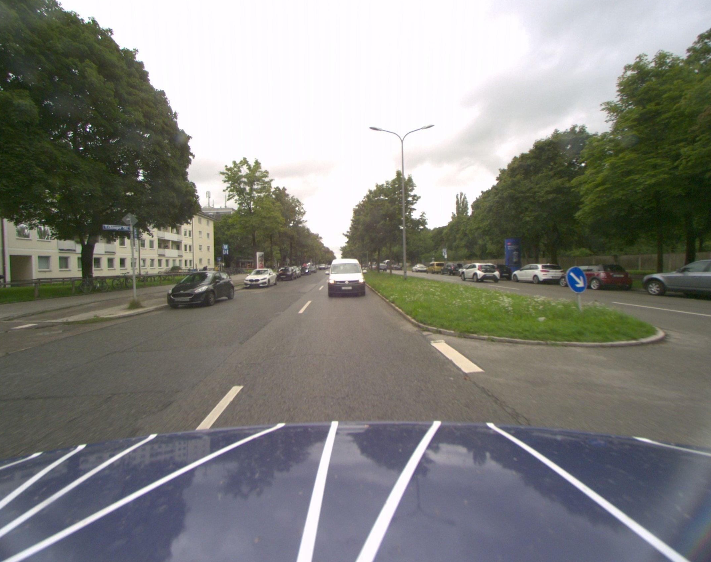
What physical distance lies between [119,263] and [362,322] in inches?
1690

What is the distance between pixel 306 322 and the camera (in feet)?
28.4

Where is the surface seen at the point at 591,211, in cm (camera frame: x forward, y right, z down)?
(1896, 1400, -419)

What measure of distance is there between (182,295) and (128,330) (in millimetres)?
3217

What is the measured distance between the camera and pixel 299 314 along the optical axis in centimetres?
1013

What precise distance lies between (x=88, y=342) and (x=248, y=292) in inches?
500

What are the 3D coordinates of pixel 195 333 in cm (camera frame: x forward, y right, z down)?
(761, -417, 136)

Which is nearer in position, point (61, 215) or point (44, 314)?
point (44, 314)

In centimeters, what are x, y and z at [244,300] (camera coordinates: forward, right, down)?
(1462, -551, 97)

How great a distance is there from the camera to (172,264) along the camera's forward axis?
5059 centimetres

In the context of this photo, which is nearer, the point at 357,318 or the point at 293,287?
the point at 357,318

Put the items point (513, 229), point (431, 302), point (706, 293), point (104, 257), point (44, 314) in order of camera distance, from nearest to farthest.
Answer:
1. point (431, 302)
2. point (44, 314)
3. point (706, 293)
4. point (513, 229)
5. point (104, 257)

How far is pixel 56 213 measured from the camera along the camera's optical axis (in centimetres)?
1989

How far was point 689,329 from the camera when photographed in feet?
24.3

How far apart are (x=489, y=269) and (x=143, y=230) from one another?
23703mm

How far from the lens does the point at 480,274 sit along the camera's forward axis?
916 inches

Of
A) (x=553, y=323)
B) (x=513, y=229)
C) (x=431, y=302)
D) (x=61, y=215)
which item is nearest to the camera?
(x=553, y=323)

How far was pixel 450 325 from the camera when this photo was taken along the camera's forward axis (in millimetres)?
6884

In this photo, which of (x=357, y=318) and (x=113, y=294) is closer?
(x=357, y=318)

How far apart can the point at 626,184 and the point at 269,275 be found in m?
22.0

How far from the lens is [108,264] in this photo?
117 feet

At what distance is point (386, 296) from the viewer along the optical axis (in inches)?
495

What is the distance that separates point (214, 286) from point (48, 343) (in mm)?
6108
